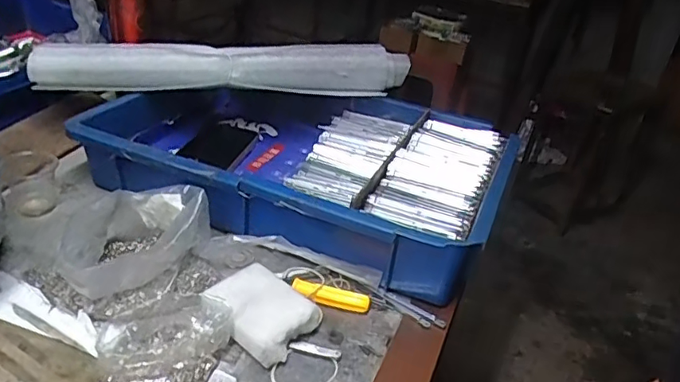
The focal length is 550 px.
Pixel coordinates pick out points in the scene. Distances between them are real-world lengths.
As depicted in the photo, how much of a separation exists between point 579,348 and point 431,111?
0.937 metres

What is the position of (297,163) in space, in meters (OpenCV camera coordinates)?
(-0.052, -0.033, 0.661)

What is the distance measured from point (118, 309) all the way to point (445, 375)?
909 millimetres

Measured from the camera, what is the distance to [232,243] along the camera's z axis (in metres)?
0.486

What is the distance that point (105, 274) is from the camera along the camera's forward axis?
42.2 cm

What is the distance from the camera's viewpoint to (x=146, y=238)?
513mm

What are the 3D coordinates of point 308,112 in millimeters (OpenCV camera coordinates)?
(-40, -101, 700)

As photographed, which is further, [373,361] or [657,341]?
[657,341]

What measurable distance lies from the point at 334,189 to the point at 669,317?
4.070 ft

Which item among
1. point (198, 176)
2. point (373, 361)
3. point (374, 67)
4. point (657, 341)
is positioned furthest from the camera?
point (657, 341)

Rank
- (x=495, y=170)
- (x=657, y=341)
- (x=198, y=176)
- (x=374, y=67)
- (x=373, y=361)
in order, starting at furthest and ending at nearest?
1. (x=657, y=341)
2. (x=374, y=67)
3. (x=495, y=170)
4. (x=198, y=176)
5. (x=373, y=361)

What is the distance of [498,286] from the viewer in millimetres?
1445

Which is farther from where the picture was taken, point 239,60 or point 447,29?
point 447,29

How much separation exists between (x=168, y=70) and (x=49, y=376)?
35.0cm

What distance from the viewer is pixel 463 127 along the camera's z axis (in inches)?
25.60

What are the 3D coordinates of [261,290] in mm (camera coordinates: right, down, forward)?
(-65, 82, 450)

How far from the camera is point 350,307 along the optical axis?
47.1 cm

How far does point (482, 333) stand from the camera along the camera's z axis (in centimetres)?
131.7

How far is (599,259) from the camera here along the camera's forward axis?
172.5 centimetres

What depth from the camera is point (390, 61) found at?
2.194 feet

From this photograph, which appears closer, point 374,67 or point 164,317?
point 164,317

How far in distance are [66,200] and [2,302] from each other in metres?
0.144

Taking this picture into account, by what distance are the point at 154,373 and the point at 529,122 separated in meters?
1.940
